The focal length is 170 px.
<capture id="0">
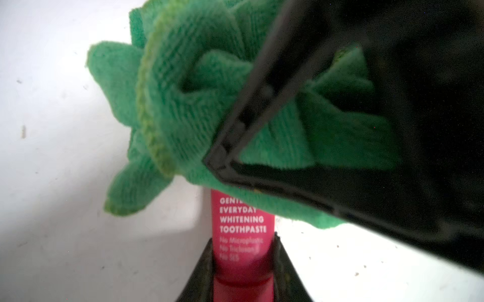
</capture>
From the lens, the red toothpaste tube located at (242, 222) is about 8.2 cm away.
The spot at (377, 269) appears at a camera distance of 9.7 cm.
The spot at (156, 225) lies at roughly 9.6 cm from the camera.
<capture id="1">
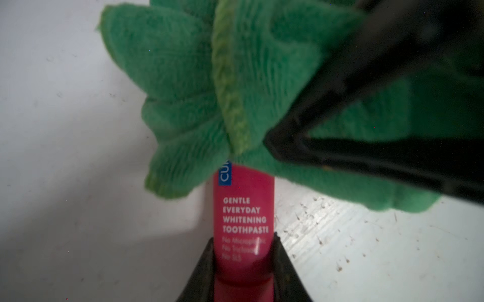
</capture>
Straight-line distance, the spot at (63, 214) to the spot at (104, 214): 2.2 cm.
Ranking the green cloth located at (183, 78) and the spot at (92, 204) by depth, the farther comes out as the spot at (92, 204).
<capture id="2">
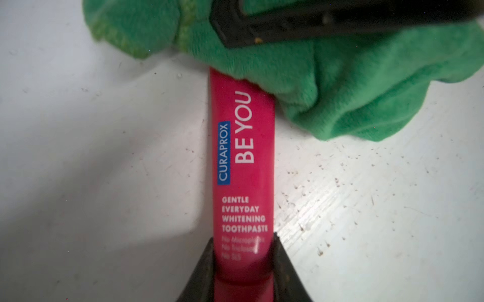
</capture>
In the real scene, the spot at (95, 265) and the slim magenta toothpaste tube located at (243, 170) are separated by 9.1 cm, point to point.
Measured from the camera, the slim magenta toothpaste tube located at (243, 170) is 8.5 cm away.
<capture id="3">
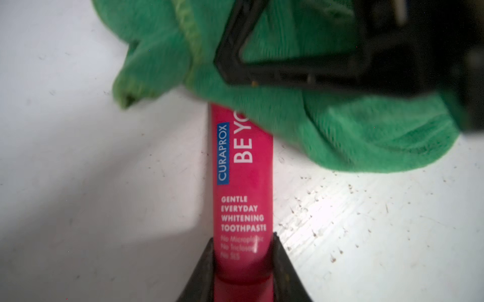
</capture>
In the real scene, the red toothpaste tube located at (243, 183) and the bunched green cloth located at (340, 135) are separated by 5.1 cm, point to point.
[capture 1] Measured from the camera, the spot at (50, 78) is 10.3 cm away.
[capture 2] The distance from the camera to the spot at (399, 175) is 11.2 cm.
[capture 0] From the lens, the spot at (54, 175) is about 9.6 cm away.
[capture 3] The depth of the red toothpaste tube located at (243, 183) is 8.3 cm.
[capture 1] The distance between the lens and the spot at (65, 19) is 11.0 cm.
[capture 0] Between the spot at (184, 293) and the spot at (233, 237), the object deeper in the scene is the spot at (233, 237).
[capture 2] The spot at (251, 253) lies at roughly 7.9 cm from the camera.
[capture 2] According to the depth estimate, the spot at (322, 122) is 8.3 cm from the camera.
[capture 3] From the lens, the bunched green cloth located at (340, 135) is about 8.0 cm away.
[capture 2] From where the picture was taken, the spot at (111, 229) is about 9.2 cm away.
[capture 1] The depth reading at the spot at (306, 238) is 9.8 cm.
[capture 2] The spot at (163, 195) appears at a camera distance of 9.7 cm.
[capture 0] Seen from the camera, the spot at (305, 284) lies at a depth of 9.4 cm.
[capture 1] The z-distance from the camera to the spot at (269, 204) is 8.6 cm.
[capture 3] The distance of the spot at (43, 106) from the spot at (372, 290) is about 21.8 cm.
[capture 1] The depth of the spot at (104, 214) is 9.4 cm.
